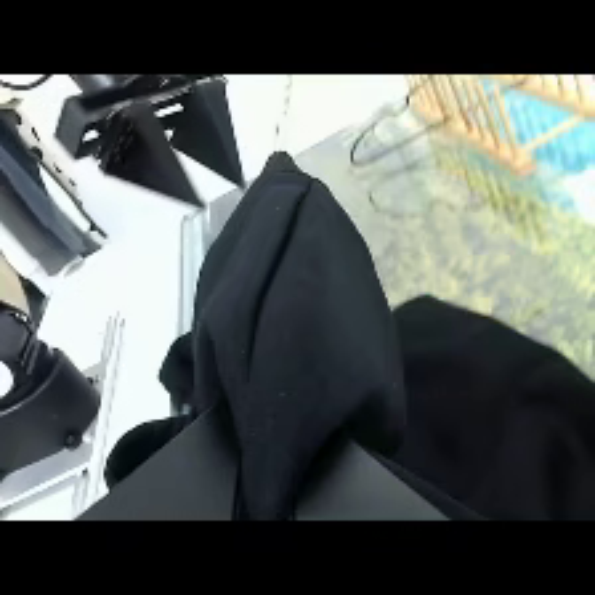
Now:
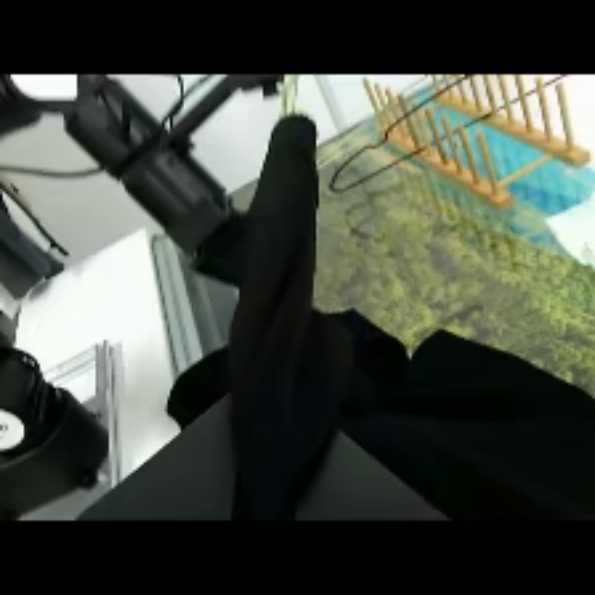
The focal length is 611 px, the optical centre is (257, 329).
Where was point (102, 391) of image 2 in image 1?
[105, 358]
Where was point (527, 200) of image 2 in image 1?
[553, 165]
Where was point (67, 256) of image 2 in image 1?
[106, 238]
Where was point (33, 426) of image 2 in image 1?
[21, 379]
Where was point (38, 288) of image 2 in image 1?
[74, 266]
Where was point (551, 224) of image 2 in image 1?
[575, 188]
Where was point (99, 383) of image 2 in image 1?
[105, 351]
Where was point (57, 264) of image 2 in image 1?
[95, 245]
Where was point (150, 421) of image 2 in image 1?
[143, 387]
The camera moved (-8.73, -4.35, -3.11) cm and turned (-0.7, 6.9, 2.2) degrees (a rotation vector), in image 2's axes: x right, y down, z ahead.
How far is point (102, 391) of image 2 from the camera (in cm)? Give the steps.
In image 1: (105, 358)
Lens distortion: small
With the camera's turn undone = (105, 358) rotated by (0.7, -6.9, -2.2) degrees = (25, 359)
Parallax in x = 25 - 102 = -77 px
Pixels from centre = 25 - 257 = -232 px
Depth = (focal length * move right - pixels from centre * move ahead) / parallax = (611 * (-8.73) - (-232) * (-3.11)) / (-77) = (-5334.03 - 721.52) / (-77) = -6055.55 / (-77) = 78.6 cm
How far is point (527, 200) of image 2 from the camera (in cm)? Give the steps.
In image 1: (553, 165)
Lens distortion: small
With the camera's turn undone = (553, 165) rotated by (0.7, -6.9, -2.2) degrees = (461, 156)
Parallax in x = 461 - 527 = -66 px
Pixels from centre = 461 - 257 = 204 px
Depth = (focal length * move right - pixels from centre * move ahead) / parallax = (611 * (-8.73) - 204 * (-3.11)) / (-66) = (-5334.03 - (-634.44)) / (-66) = -4699.59 / (-66) = 71.2 cm
